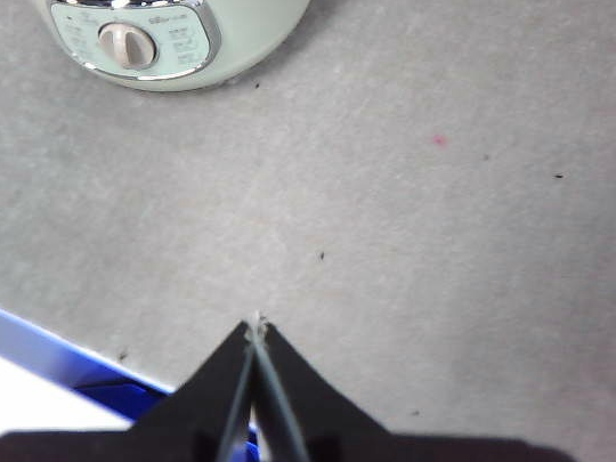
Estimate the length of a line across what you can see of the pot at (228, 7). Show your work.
Physical size ≈ 19.2 cm
Opposite edges: (48, 26), (296, 26)
Size in the image = 296 − 48 = 248 px
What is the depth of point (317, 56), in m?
0.446
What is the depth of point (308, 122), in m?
0.425
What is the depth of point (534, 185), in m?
0.384
